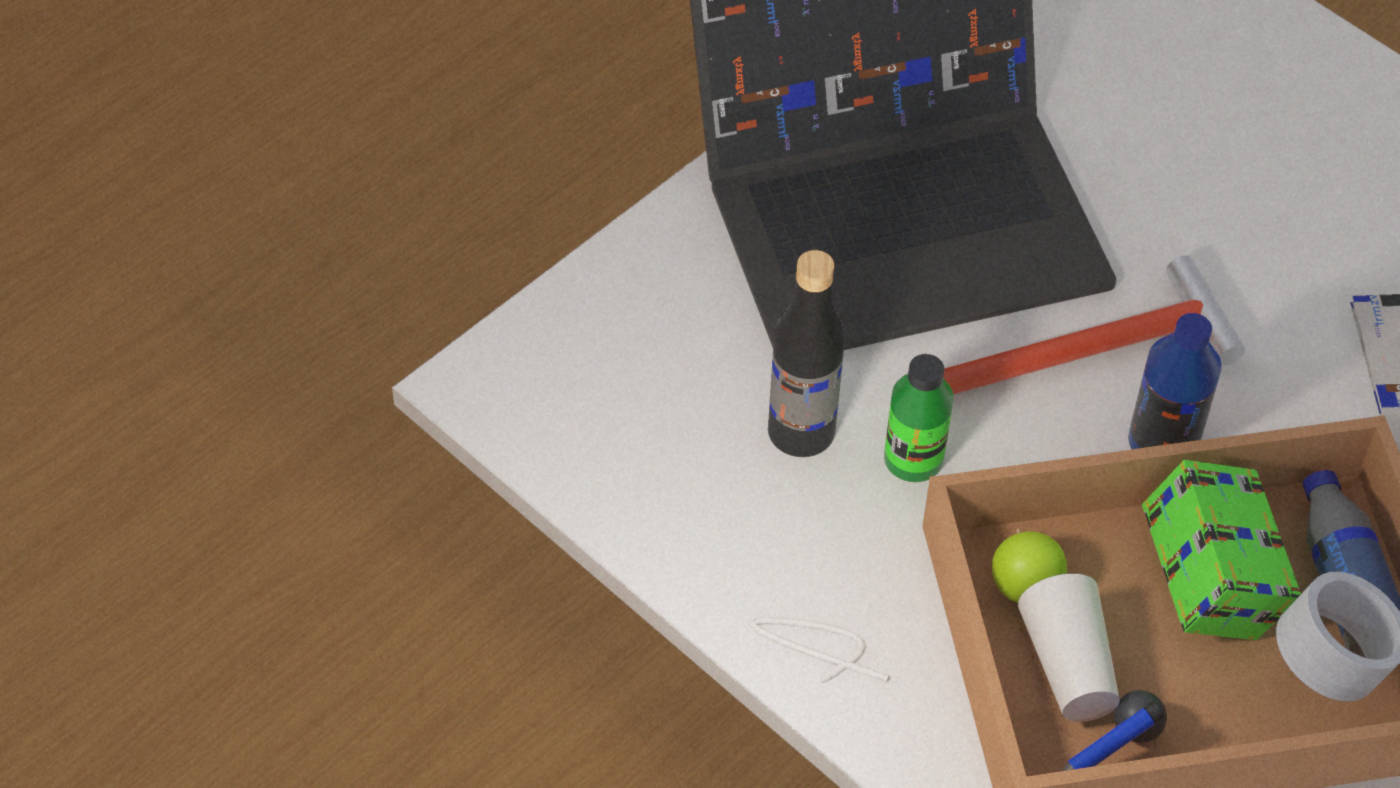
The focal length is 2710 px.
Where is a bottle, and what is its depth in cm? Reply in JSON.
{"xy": [807, 363], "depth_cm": 227.0}
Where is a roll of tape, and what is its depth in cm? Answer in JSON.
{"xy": [1324, 653], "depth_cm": 214.0}
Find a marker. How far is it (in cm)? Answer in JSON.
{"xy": [1117, 738], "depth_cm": 216.6}
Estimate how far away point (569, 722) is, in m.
3.043
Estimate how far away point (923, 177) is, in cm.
255.8
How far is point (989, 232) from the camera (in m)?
2.521
